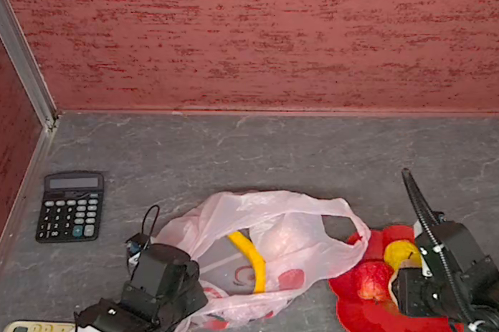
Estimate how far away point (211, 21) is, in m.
1.069
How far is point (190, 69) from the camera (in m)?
1.173
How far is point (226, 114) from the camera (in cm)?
125.1
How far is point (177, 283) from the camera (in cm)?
68.8
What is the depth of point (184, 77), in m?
1.183
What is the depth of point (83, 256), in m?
1.002
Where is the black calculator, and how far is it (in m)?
(71, 208), 1.039 m
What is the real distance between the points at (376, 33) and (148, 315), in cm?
73.7
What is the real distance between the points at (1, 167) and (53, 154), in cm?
11.0
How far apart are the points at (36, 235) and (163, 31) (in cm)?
48.5
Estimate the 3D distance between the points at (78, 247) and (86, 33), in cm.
44.6
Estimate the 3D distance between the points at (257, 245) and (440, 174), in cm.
45.8
